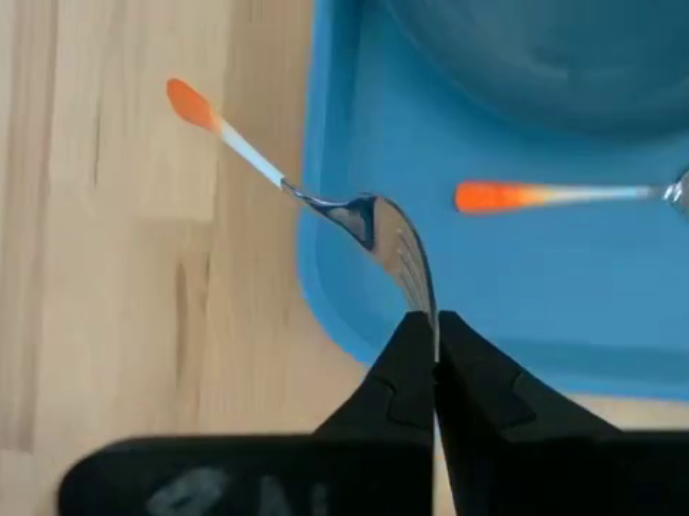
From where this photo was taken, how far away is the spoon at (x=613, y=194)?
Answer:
The spoon at (x=613, y=194) is at a depth of 23.8 cm.
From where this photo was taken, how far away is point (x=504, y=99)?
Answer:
Point (x=504, y=99) is at a depth of 22.3 cm.
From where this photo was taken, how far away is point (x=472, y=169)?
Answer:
Point (x=472, y=169) is at a depth of 24.5 cm.
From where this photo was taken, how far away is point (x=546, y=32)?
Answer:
Point (x=546, y=32) is at a depth of 23.0 cm.
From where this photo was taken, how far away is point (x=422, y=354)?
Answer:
Point (x=422, y=354) is at a depth of 8.3 cm.
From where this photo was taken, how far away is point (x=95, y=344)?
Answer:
Point (x=95, y=344) is at a depth of 27.1 cm.
